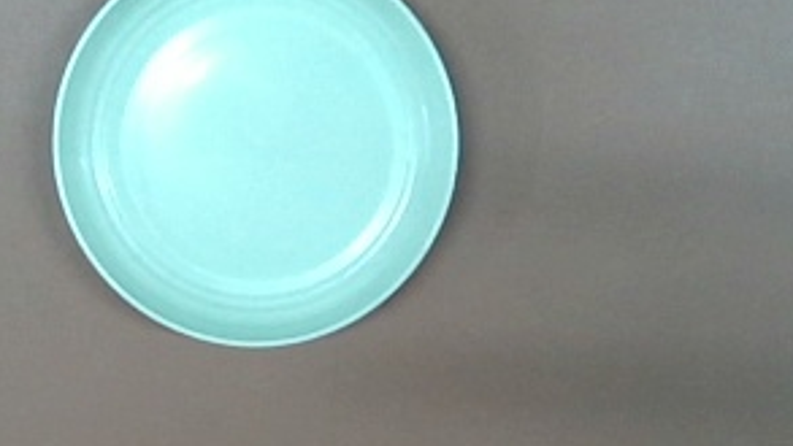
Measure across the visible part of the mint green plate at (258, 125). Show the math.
True span: about 19.8 cm
Edges: (55, 141), (456, 141)
Span in the image = 456 - 55 = 401 px
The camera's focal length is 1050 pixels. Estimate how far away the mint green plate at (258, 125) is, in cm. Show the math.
Depth = focal length * true span / span in the image = 1050 * 19.8 / 401 = 51.8 cm
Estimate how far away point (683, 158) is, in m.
0.540
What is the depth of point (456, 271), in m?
0.555
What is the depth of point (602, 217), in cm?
54.8
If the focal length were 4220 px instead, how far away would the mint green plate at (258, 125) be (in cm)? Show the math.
Depth = focal length * true span / span in the image = 4220 * 19.8 / 401 = 208.4 cm
